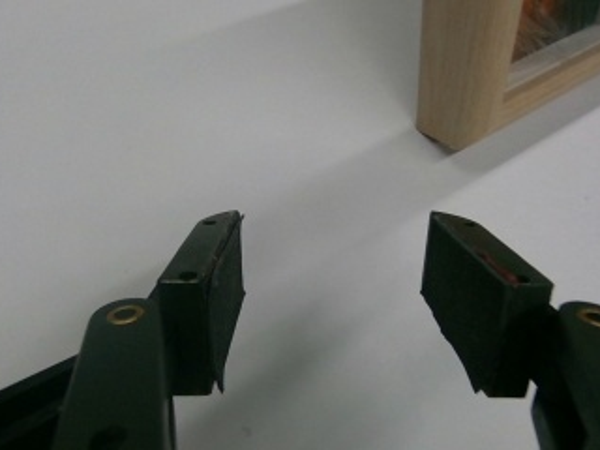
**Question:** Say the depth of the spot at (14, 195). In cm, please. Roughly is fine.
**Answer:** The camera is 14 centimetres from the spot at (14, 195).

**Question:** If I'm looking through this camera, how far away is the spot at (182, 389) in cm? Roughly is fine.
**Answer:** Depth: 8 centimetres.

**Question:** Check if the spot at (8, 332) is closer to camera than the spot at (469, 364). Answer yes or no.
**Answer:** no

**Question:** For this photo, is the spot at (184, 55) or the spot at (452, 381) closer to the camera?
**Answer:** The spot at (452, 381) sits closer.

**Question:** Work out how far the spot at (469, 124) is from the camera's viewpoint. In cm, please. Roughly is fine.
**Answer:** About 15 centimetres.

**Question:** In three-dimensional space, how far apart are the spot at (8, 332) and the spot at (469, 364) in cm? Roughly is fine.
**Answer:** It comes to 13 centimetres.

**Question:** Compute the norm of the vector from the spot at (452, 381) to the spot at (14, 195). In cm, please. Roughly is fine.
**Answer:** Somewhere around 16 centimetres.

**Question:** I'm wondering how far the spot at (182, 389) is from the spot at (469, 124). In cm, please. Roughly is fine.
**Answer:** About 14 centimetres apart.

